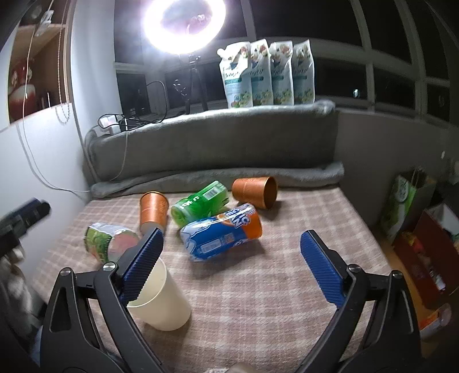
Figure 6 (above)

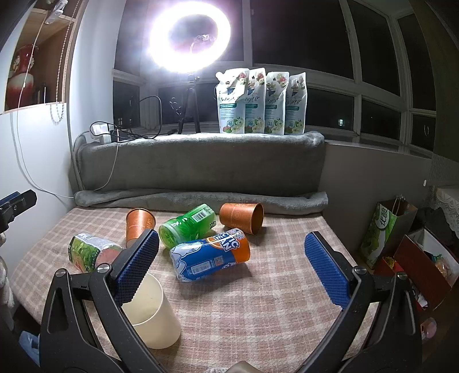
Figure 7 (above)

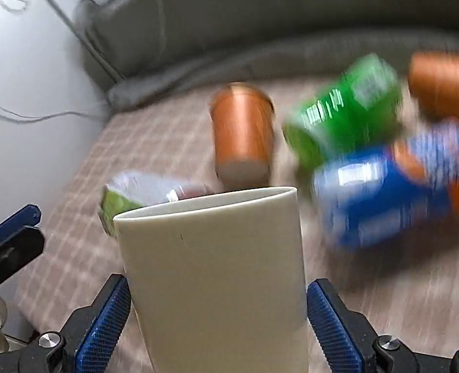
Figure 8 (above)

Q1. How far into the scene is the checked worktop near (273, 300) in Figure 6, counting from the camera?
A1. 19.1 cm

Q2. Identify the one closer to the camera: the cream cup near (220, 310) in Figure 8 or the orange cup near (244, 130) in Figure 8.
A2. the cream cup

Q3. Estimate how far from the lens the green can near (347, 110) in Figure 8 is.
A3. 23.4 cm

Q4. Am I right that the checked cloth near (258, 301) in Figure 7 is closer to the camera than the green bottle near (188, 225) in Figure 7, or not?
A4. yep

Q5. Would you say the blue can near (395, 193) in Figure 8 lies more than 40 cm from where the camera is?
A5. nope

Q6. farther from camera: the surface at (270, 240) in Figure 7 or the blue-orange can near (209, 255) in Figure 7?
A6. the surface at (270, 240) in Figure 7

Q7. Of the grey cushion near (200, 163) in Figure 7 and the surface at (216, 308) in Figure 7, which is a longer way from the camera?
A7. the grey cushion near (200, 163) in Figure 7

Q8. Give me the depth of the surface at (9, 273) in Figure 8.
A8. 13.1 cm

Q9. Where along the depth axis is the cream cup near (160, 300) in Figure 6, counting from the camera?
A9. 13.6 cm

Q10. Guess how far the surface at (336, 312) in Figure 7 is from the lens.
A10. 17.3 cm

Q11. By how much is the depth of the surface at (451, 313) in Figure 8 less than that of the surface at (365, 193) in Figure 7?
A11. 32.5 cm

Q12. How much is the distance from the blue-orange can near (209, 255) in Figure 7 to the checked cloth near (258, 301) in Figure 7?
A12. 10.5 cm

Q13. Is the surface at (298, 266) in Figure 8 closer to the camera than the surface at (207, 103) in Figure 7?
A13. yep

